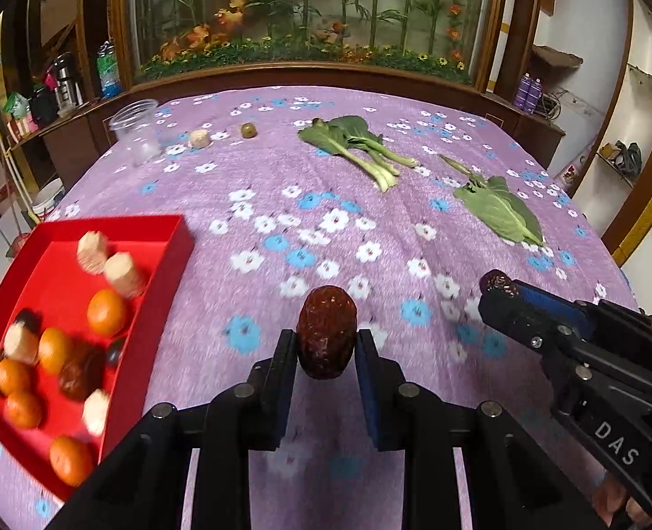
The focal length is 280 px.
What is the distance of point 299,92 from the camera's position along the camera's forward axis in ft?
1.746

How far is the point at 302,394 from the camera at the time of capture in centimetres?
15.1

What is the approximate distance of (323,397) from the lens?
151 mm

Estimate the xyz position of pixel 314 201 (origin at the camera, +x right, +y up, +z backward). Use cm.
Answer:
(-1.2, 6.2, -26.6)

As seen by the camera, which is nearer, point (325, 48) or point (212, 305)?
point (212, 305)

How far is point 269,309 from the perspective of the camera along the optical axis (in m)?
0.189

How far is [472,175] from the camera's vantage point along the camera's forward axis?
0.339m

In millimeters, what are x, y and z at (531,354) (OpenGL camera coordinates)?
(170, -73, -171)

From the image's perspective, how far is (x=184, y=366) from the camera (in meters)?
0.155

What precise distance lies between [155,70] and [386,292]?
1.483 metres

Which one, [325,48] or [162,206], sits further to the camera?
[325,48]

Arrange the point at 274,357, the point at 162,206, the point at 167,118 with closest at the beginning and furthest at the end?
1. the point at 274,357
2. the point at 162,206
3. the point at 167,118

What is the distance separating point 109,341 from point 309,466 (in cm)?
16.6

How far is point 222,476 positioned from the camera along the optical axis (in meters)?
0.045

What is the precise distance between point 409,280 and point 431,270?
2.5 cm

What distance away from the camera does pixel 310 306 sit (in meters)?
0.122

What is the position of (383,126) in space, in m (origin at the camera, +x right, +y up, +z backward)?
(0.101, 0.244, -0.432)

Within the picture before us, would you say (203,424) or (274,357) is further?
(274,357)

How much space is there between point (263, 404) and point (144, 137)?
39.5cm

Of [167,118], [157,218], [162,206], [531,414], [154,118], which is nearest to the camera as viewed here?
[531,414]

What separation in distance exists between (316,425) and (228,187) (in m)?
0.252

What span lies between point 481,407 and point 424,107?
0.660m

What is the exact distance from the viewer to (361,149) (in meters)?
0.349
